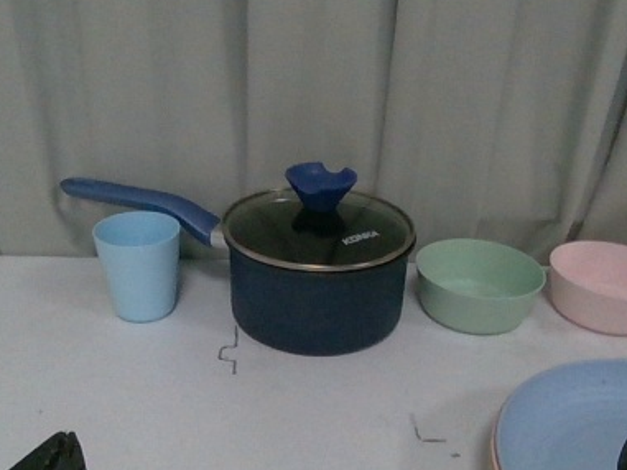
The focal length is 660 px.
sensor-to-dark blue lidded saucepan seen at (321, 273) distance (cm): 50.5
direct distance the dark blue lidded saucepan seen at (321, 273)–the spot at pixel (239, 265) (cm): 7.7
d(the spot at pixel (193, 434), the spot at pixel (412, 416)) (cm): 16.4
